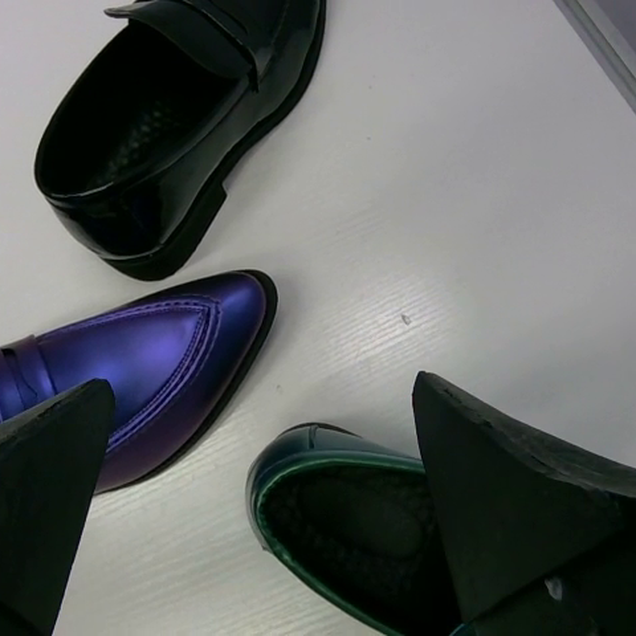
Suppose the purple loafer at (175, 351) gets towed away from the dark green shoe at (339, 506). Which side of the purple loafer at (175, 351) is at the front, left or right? left
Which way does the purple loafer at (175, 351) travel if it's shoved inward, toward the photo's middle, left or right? right
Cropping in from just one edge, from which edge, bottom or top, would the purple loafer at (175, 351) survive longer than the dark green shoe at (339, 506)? bottom
